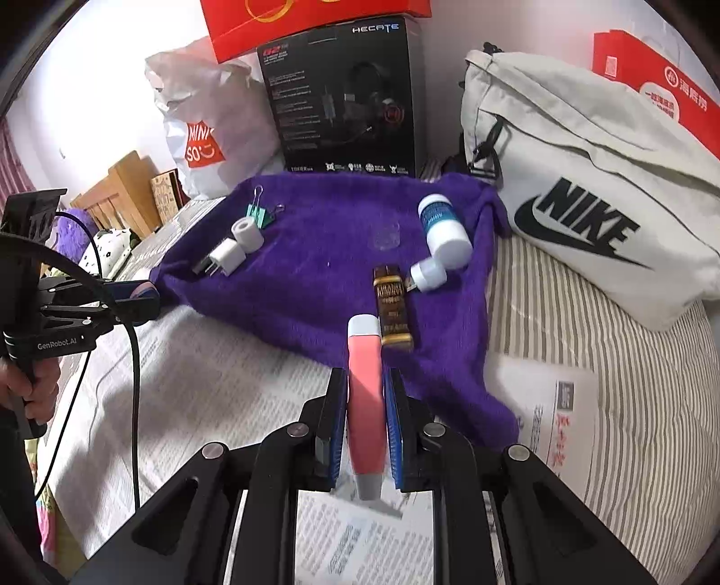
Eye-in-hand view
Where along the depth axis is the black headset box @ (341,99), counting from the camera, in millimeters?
284

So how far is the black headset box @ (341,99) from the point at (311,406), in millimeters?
357

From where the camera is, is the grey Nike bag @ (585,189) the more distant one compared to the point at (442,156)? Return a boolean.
False

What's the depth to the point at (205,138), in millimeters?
297

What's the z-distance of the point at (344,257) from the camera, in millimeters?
260

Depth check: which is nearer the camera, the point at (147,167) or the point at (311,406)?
point at (311,406)

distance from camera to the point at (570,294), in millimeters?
206

